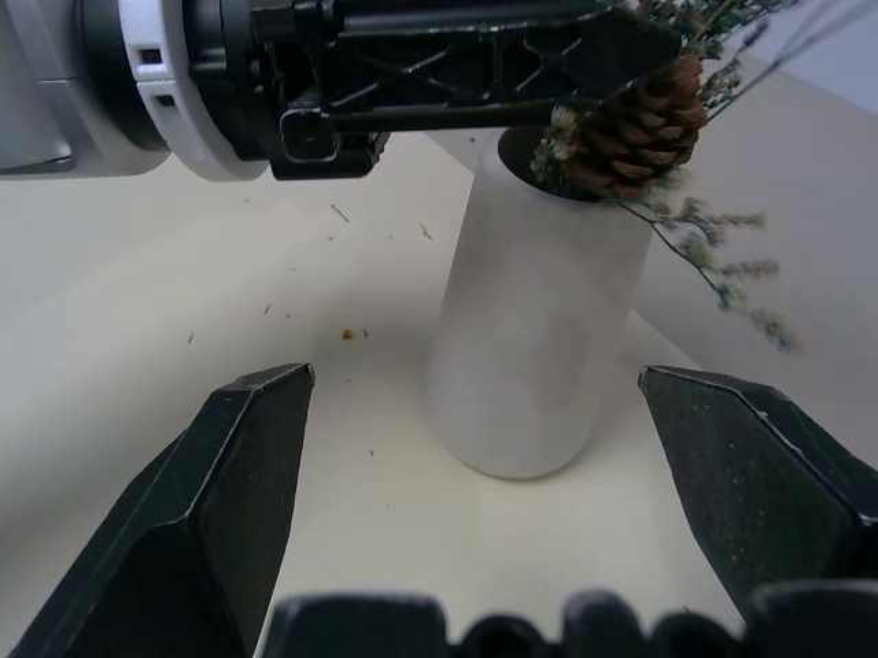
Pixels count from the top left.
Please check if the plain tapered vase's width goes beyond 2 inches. yes
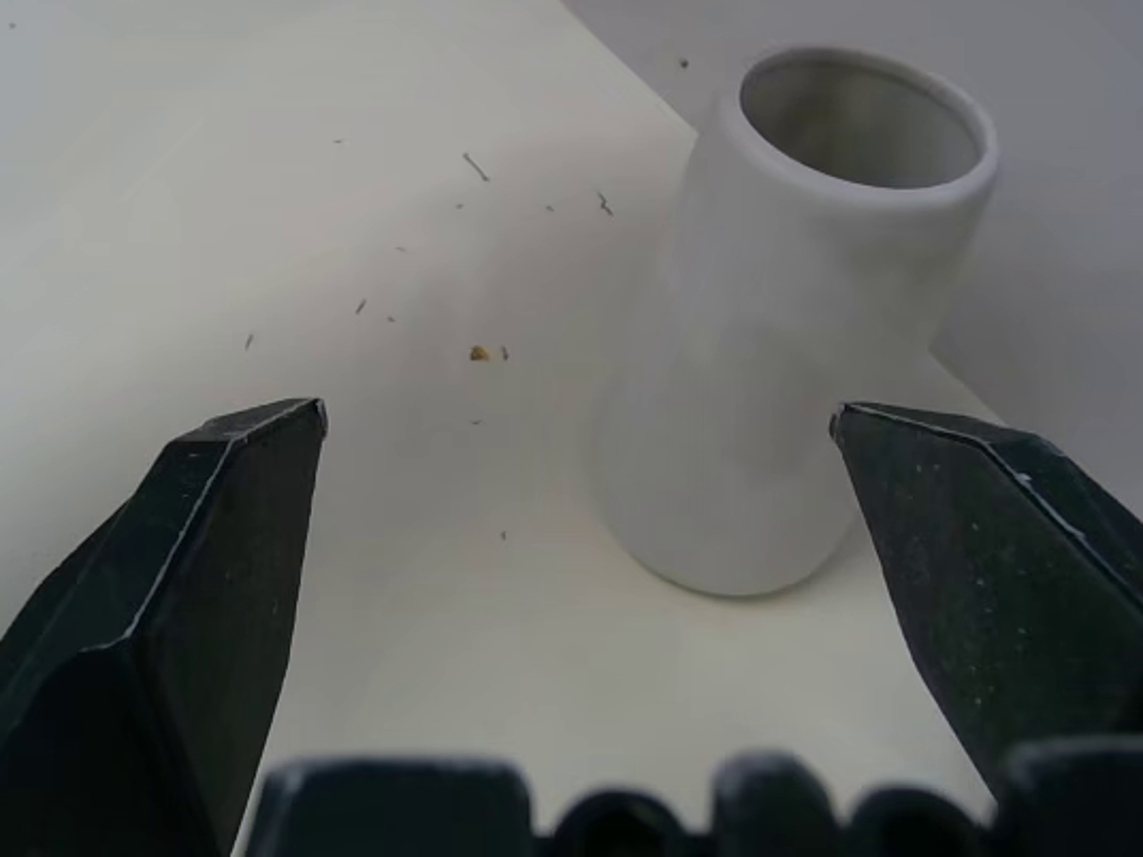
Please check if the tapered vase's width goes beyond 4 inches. no
